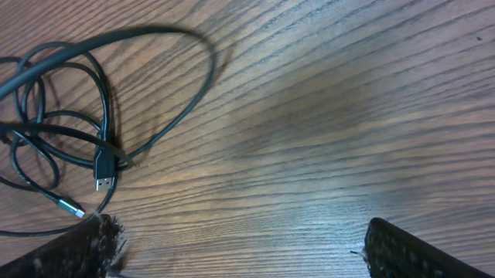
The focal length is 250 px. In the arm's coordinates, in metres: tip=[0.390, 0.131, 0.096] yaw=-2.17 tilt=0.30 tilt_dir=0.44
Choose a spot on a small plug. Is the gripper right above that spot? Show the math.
Small plug: at (105, 161)
Where the gripper would land: (281, 146)
Offset right in the picture ≈ -0.164 m
Offset up in the picture ≈ -0.027 m
Picture right, in the arm's axes = (cos(yaw), sin(yaw)) = (cos(-2.17), sin(-2.17)) = (-0.564, -0.826)
Picture up, in the arm's axes = (-sin(yaw), cos(yaw)) = (0.826, -0.564)
Move = offset right × picture right + offset up × picture up = -0.164 × (-0.564, -0.826) + (-0.027) × (0.826, -0.564) = (0.070, 0.151) m
Goal = tip + move = (0.390, 0.131) + (0.070, 0.151) = (0.460, 0.282) m
Length of the move = √(0.070² + 0.151²) = 0.166 m
Lined up (within 0.02 m)? 0.166 ≥ 0.02, so no
